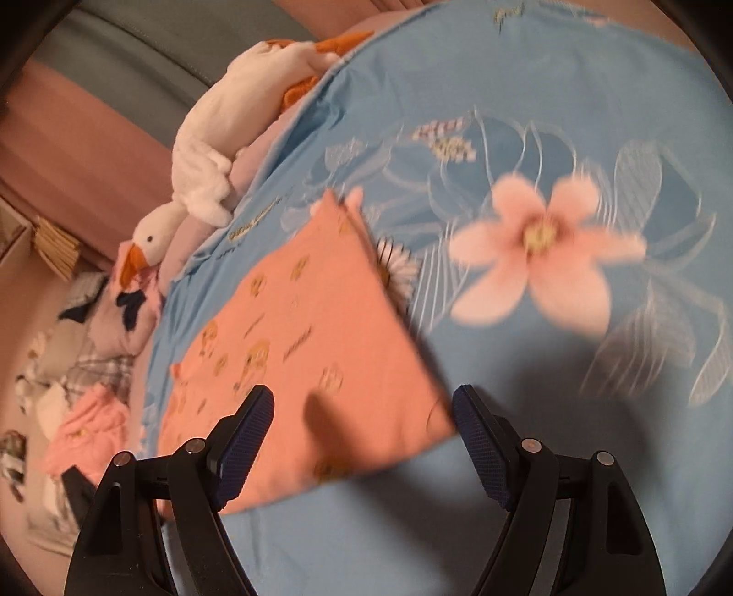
### What's the camera's distance to the white plush goose at pixel x=215, y=151?
47.3 centimeters.

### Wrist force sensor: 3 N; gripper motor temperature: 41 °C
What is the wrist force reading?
3 N

### farther from camera: point x=370, y=211 than point x=539, y=263?
Yes.

### how far between point x=128, y=336 and the white plush goose at pixel x=215, y=151
68.9 centimeters.

### Point x=307, y=389 is how far from the camera?
16.6 centimeters.

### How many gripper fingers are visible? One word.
Two

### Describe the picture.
A two-fingered gripper hovers over a folded peach printed cloth on a blue floral bedspread, with a white plush bird and a pile of clothes nearby.

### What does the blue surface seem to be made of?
It seems to be made of soft woven fabric.

